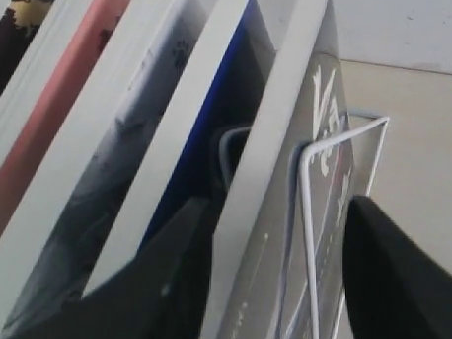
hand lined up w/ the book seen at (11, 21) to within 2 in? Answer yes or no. No
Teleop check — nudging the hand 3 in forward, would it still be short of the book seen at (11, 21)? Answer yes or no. Yes
